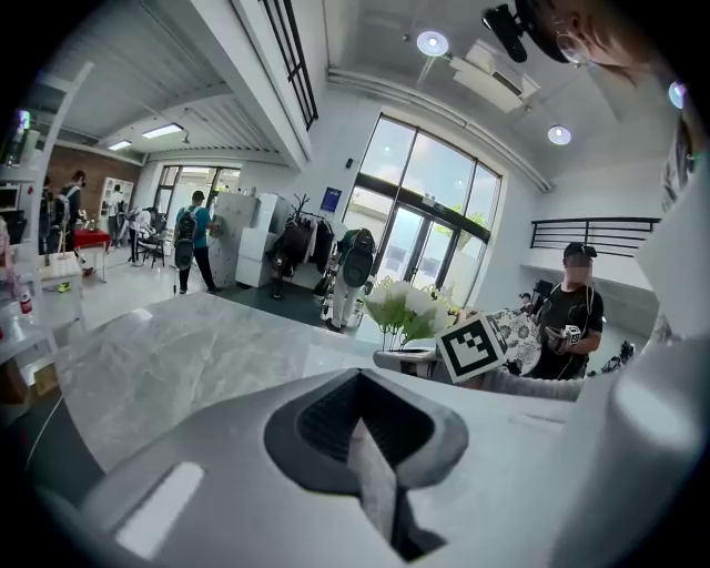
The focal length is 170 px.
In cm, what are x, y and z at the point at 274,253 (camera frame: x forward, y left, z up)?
(279.5, 148.3, 60.0)

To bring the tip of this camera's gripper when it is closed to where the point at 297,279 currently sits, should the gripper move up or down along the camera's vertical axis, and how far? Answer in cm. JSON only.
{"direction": "up", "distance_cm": 21.0}

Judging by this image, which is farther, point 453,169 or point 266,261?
point 453,169

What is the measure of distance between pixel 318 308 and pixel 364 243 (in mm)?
1415

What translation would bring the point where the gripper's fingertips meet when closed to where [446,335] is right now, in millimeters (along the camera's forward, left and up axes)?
(75, -100, -6)

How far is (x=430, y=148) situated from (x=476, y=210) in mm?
1851

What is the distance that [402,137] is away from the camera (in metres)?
2.990

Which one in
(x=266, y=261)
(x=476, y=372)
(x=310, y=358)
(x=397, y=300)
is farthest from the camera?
(x=266, y=261)

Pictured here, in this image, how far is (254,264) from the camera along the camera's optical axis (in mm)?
2657

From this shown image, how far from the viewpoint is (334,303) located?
2.211 m

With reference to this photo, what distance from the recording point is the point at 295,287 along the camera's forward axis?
10.752ft

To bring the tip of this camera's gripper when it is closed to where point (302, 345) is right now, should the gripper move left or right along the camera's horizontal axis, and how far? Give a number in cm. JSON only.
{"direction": "left", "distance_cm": 18.6}

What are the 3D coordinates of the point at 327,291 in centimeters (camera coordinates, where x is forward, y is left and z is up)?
(257.0, 45.9, -6.7)

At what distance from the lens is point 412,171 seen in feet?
10.408

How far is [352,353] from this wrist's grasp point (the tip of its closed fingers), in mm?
488

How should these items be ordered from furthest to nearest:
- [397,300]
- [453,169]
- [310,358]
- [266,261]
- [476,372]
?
[453,169] > [266,261] > [310,358] > [397,300] > [476,372]

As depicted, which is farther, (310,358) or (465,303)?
(465,303)

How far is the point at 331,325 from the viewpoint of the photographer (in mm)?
2325

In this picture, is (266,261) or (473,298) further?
(473,298)

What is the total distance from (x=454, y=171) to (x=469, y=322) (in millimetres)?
4661

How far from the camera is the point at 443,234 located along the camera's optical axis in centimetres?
351.2

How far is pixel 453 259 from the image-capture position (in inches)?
142.13

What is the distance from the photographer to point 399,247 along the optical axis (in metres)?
3.542

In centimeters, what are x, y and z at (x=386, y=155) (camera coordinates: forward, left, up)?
(307.2, -63.3, 285.2)

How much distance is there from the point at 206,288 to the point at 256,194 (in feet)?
6.833

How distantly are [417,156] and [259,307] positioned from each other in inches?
170.94

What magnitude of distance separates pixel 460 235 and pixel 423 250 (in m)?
1.052
